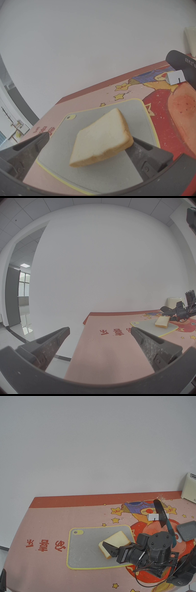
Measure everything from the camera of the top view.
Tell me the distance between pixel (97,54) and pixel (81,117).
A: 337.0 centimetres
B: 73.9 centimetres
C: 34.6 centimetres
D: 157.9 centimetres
C
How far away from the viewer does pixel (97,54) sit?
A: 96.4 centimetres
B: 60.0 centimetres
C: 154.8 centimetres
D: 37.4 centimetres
D
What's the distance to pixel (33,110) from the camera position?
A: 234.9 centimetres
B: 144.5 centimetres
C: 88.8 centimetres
C
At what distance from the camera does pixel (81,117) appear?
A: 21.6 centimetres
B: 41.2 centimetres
A
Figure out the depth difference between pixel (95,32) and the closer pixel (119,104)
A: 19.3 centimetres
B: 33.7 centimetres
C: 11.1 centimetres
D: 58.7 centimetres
C
